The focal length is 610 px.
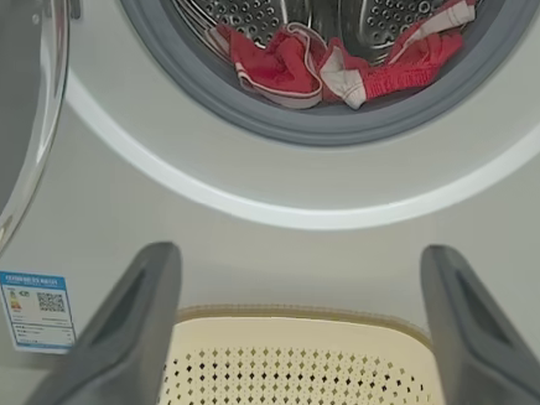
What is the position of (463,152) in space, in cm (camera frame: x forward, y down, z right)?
(45.5, -3.7, 14.9)

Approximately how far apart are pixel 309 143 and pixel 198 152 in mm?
85

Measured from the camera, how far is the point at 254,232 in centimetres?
49.2

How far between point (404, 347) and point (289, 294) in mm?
106

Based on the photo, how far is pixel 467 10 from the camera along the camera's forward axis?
1.421 feet

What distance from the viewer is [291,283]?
521 mm

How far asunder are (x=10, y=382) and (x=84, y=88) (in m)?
0.312

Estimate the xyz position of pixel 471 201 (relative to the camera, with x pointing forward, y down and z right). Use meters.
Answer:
(0.466, 0.000, 0.158)

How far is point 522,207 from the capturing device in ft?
1.533

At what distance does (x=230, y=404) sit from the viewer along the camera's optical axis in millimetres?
548

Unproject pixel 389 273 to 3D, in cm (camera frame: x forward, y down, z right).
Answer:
(50.9, 6.0, 10.1)

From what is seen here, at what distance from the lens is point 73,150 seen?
1.495 ft

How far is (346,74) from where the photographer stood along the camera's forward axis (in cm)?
47.2

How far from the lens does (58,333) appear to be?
22.68 inches

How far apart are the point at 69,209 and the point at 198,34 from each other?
17.2 centimetres

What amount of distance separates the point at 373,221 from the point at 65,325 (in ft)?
0.970

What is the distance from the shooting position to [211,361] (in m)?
0.526

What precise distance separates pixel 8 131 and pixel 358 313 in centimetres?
33.0
